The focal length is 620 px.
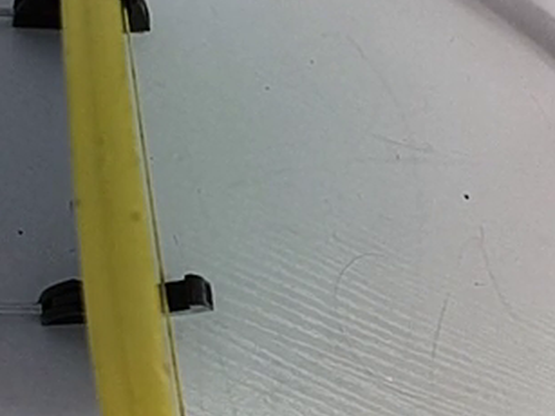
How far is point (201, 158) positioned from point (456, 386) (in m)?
0.187

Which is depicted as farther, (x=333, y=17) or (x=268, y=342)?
(x=333, y=17)

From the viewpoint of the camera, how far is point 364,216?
1.121ft

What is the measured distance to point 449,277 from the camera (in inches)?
13.85

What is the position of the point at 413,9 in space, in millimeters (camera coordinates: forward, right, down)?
(442, 105, -146)

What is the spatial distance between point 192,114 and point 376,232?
120 millimetres

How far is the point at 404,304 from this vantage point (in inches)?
13.01

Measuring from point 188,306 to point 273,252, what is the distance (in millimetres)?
61

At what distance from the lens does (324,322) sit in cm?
30.5

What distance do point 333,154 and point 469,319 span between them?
0.125 meters

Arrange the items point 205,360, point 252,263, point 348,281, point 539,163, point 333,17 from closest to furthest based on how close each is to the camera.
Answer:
point 205,360, point 252,263, point 348,281, point 333,17, point 539,163

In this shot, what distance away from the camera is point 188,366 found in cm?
26.6

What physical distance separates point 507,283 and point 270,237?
16.5 centimetres

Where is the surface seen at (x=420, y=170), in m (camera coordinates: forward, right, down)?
(0.375, 0.089, -0.022)

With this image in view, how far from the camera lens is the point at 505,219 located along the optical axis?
1.293 feet

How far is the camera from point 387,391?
0.305 meters

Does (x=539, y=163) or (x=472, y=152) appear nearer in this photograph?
(x=472, y=152)

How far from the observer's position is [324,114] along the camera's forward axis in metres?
0.358

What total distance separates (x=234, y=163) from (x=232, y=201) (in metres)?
0.022

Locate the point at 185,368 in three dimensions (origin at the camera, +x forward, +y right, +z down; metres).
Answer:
(0.265, -0.039, 0.071)

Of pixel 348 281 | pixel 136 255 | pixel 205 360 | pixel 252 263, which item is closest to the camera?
pixel 136 255

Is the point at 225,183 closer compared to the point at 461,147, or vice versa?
the point at 225,183

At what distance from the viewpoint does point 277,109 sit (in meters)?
0.344
